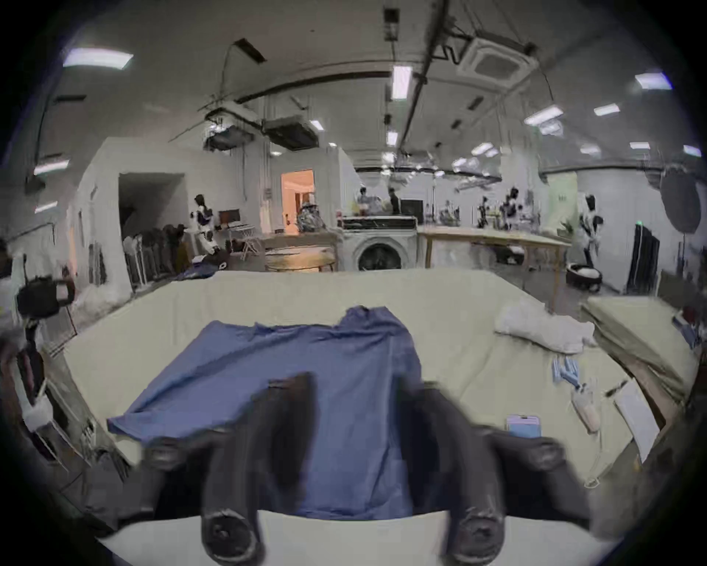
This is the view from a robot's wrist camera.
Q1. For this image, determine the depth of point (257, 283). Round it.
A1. 1.0 m.

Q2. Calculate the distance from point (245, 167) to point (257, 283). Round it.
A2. 6.4 m.

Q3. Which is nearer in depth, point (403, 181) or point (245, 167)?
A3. Point (245, 167).

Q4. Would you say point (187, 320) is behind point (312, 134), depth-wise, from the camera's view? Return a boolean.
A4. False

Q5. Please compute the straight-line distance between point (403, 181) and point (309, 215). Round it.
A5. 6.8 m.

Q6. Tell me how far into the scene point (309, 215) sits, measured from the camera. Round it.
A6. 1.8 m.

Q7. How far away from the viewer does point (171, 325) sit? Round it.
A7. 0.6 m.

